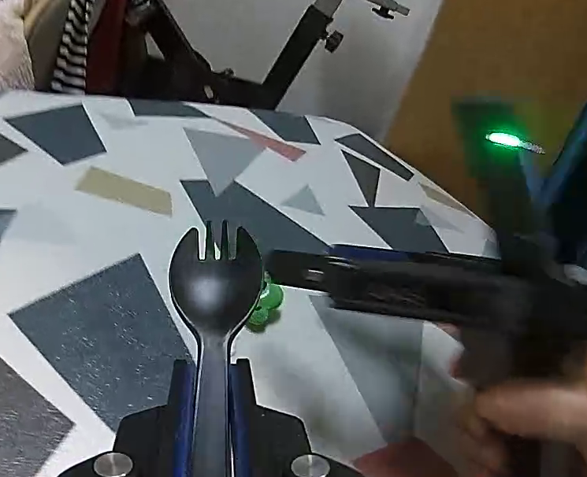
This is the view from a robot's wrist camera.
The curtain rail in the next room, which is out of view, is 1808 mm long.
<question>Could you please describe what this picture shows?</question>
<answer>A black spork is held in a gripper over a surface patterned with grey, white, tan and reddish shapes, with a small bumpy green object behind it and a blurry hand and dark device on the right.</answer>
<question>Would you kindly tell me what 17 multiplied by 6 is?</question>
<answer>It is 102</answer>
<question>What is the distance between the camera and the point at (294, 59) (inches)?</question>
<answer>43.1</answer>
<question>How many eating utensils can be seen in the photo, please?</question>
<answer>There is one eating utensil.</answer>
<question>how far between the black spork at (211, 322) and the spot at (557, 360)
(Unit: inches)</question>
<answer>6.9</answer>
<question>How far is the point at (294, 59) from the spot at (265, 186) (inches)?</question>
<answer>27.5</answer>
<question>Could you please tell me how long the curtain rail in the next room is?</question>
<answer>1808 mm</answer>
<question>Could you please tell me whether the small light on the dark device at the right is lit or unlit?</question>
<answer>The light is lit.</answer>
